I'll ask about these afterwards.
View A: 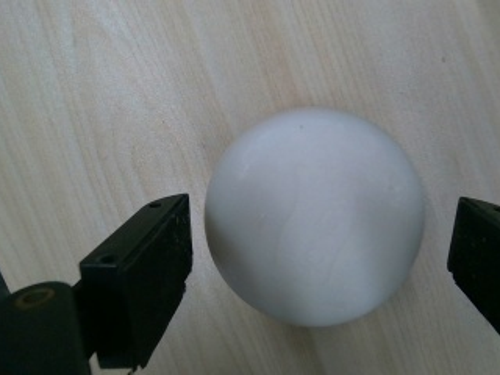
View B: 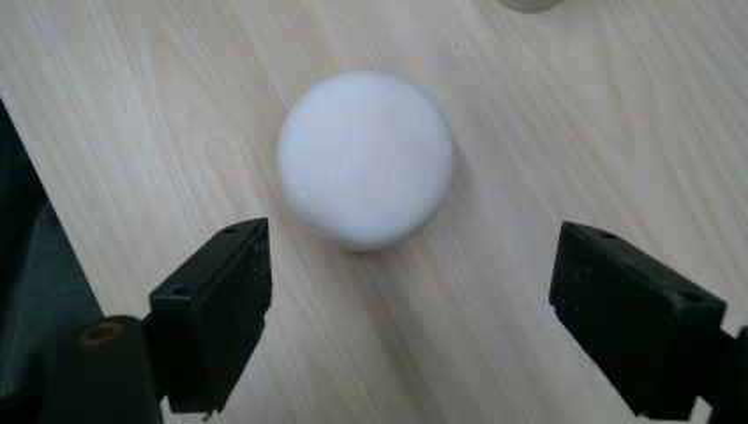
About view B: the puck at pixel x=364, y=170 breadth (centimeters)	6.4
